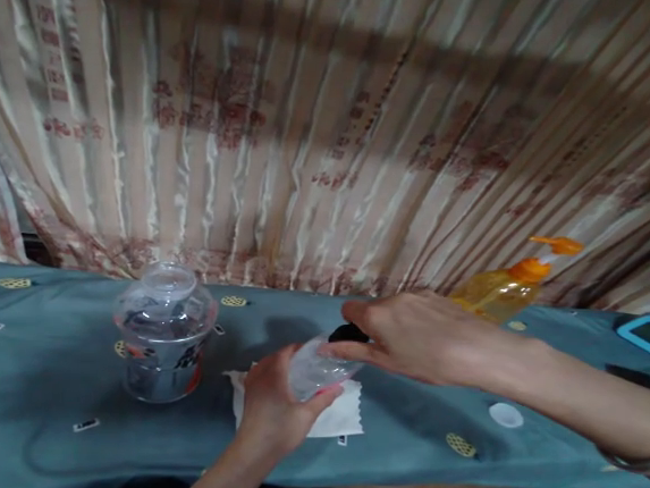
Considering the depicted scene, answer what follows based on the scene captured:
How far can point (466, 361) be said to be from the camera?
209 mm

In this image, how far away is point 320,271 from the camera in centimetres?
102.6

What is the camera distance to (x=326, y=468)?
1.129ft

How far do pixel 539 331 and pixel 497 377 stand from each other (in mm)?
652

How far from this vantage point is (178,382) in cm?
32.8

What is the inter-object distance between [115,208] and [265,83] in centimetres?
48.3

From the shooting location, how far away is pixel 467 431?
0.454 metres

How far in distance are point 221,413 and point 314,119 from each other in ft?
2.486

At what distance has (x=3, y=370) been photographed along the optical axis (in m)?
0.328

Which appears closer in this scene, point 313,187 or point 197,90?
point 197,90

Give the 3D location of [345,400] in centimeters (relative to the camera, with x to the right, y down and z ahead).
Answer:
(2.9, 26.3, 43.1)

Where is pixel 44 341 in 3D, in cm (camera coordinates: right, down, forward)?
(-34.2, 15.2, 37.7)

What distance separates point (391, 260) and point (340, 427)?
717mm

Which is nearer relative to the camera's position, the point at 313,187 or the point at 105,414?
the point at 105,414

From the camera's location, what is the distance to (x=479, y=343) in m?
0.218

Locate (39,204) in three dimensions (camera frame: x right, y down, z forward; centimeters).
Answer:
(-72.2, -13.9, 86.4)

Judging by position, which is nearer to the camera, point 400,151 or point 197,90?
point 197,90

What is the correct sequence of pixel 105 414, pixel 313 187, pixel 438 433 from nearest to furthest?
pixel 105 414
pixel 438 433
pixel 313 187

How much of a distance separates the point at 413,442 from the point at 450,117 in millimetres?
828

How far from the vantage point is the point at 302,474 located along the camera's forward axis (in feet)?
1.078

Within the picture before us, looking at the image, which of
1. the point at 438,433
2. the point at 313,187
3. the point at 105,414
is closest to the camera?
the point at 105,414

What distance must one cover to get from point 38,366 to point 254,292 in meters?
0.328

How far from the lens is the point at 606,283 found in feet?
4.437
